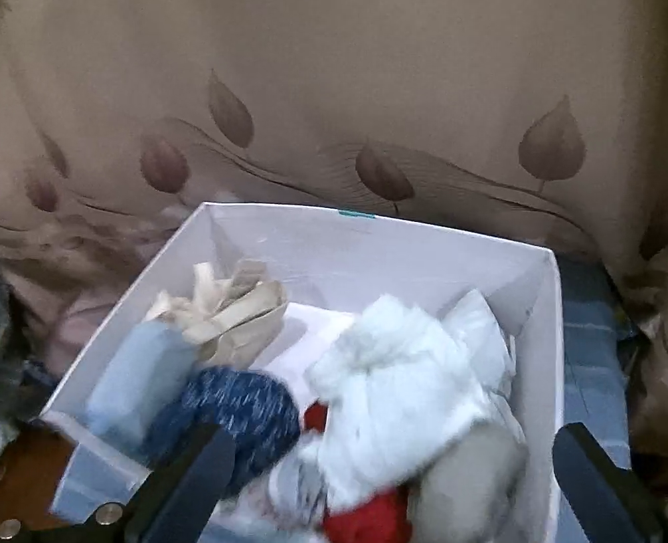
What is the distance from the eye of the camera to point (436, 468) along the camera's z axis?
0.649 feet

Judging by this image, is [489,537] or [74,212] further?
[74,212]

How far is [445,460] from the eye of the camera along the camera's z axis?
19.6cm

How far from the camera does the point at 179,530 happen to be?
0.069 metres

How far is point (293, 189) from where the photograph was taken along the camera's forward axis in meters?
0.441

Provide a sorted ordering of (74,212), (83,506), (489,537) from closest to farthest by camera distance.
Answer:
(489,537), (83,506), (74,212)

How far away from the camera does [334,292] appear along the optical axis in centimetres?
37.5

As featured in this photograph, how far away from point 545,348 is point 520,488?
0.303 feet

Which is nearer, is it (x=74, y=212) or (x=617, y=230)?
(x=617, y=230)

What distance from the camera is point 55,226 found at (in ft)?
1.873

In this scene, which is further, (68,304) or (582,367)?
(68,304)

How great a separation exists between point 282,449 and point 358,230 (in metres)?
0.175

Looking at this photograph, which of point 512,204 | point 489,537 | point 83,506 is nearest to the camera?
point 489,537

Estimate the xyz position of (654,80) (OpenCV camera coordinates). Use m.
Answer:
(0.211, -0.140, 0.195)

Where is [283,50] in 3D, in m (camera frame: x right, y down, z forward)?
(-0.045, -0.177, 0.296)

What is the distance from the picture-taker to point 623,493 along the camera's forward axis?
5.6cm

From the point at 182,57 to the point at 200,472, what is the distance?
1.186 ft

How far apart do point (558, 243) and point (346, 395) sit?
28.3 cm

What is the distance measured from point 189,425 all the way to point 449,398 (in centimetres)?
15.4

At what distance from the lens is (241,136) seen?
39.4 centimetres

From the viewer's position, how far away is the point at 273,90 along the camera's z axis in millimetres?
332

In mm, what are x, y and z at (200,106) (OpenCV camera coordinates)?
(-137, -166, 374)

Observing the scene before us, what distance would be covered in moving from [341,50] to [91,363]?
0.928ft
